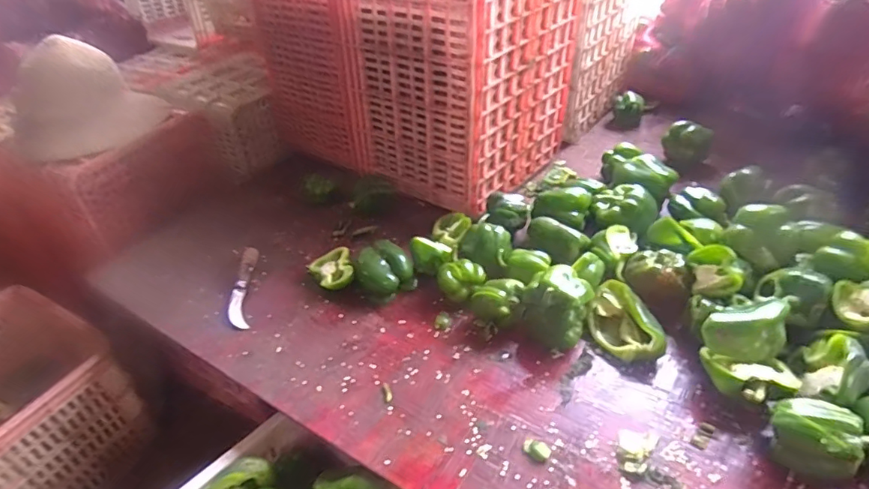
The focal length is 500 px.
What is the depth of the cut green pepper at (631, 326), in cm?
68.7
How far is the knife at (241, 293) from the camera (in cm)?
85.1
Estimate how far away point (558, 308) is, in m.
0.663
